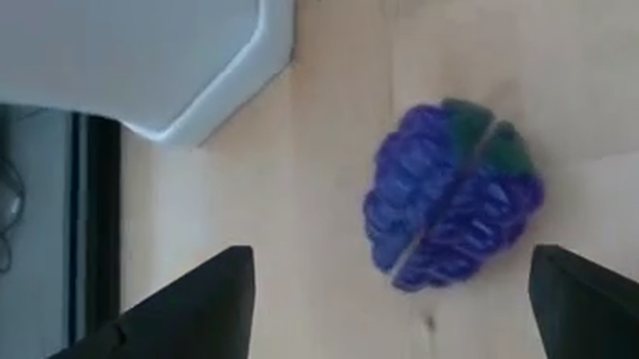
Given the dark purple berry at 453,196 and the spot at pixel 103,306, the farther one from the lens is the spot at pixel 103,306.
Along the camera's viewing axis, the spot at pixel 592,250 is 17.5 centimetres out.
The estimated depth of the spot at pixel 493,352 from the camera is 18.9 centimetres.
